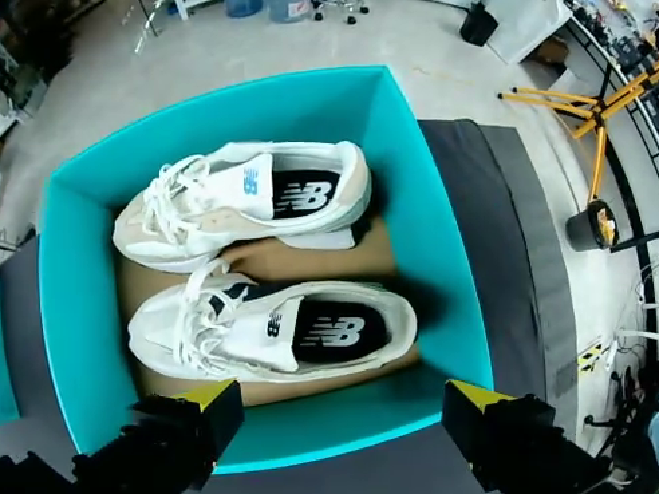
1. How far away does pixel [405, 149] sit from the point where this was shot, in millimeters? Just the number.
228
2. Pixel [390, 423] is how far from the camera, in millimeters? Just the number.
164
3. Could you estimate how much farther pixel [445, 161] is from the camera than pixel [336, 483], in millimeters? Just the number.
107
4. Tell me the distance from the camera to pixel [107, 307]. Measure in millimeters. Just the number.
259
